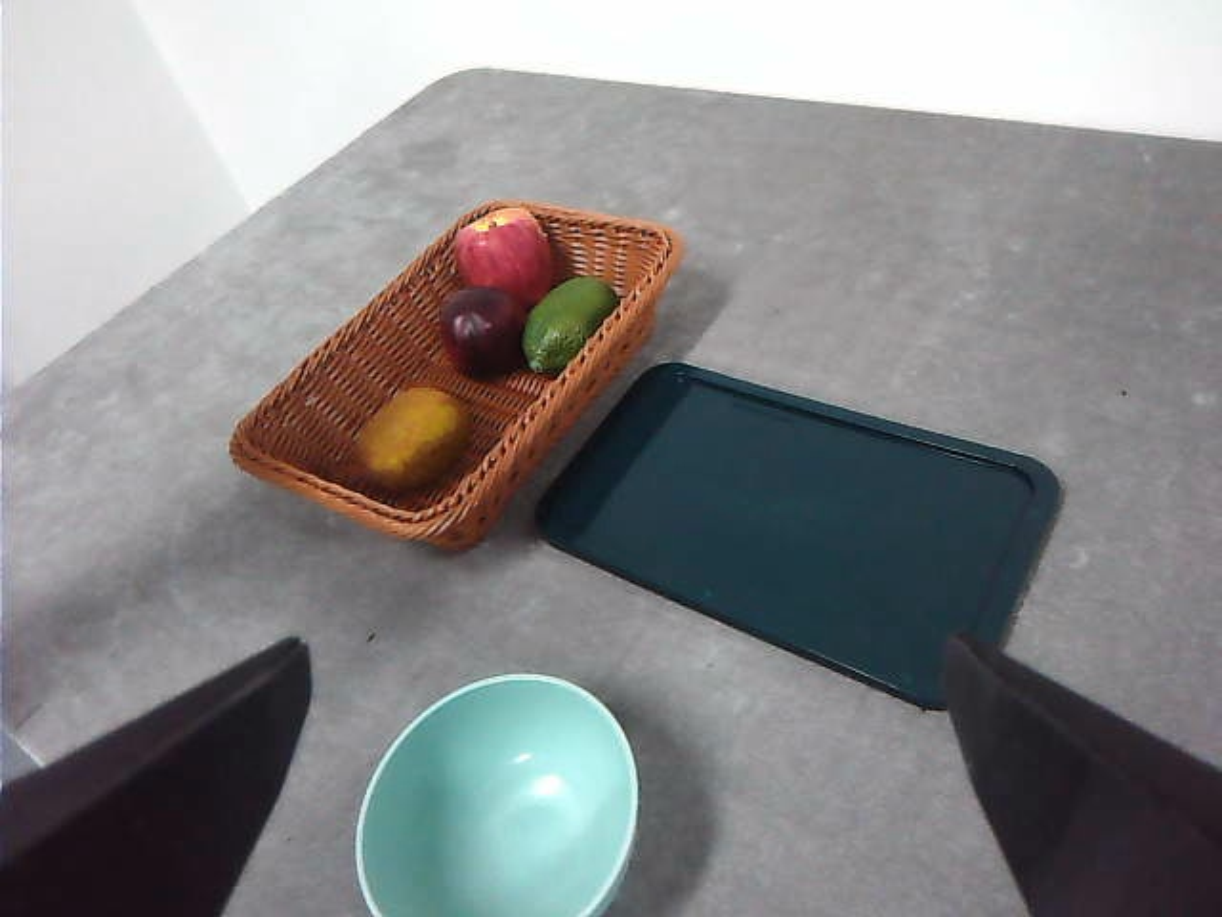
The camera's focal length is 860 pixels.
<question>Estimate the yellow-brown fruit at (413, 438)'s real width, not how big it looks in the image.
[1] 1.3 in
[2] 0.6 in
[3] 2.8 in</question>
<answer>3</answer>
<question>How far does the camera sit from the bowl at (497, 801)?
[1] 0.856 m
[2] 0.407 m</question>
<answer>2</answer>
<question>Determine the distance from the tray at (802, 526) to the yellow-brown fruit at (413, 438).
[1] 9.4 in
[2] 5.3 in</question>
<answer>1</answer>
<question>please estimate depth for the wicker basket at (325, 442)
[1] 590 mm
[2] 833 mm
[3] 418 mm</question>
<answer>1</answer>
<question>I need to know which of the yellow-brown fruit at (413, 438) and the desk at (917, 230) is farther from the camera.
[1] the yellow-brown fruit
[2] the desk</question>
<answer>2</answer>
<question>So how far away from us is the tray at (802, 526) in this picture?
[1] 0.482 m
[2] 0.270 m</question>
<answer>1</answer>
